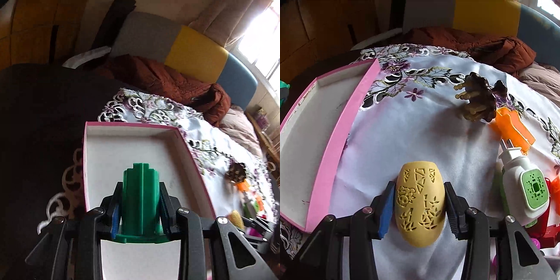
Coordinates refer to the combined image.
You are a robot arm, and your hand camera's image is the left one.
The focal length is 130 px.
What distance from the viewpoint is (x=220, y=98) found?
61.2 centimetres

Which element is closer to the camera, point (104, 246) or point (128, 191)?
point (128, 191)

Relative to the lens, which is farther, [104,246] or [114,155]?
[114,155]

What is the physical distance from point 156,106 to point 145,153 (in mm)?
162

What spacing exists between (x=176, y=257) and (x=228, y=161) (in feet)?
1.060

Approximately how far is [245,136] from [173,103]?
20.56 inches

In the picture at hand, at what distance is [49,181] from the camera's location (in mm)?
158

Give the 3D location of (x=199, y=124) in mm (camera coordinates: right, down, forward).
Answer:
(188, -51, 392)

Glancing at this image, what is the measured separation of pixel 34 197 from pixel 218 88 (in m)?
0.905

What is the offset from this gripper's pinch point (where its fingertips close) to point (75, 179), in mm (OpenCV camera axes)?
(-98, 13, 49)

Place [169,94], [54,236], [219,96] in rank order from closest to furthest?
[54,236] < [169,94] < [219,96]

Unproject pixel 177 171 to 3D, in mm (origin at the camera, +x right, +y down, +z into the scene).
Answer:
(73, 59, 241)

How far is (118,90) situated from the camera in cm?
36.5

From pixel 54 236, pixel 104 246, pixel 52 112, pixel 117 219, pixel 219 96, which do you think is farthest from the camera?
pixel 219 96

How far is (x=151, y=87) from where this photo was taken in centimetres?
55.1

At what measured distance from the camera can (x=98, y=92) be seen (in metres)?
0.329

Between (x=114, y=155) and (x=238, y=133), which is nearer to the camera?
(x=114, y=155)

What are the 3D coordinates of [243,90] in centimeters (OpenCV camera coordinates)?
(80.0, -40.4, 75.0)

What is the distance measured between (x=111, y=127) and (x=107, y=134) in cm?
1.7

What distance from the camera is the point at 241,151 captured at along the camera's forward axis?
43.0 centimetres

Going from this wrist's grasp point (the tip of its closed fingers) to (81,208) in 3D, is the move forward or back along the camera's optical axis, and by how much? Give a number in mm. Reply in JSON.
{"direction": "forward", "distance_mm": 26}

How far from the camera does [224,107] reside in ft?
2.029

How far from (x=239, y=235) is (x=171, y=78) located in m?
0.734

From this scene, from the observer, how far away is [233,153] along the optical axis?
0.391m

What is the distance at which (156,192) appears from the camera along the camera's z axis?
90 millimetres

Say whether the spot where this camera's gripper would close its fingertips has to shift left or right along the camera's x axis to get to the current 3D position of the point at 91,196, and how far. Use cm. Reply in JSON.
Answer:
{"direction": "left", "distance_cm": 6.9}

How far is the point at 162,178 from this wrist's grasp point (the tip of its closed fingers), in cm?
10.4
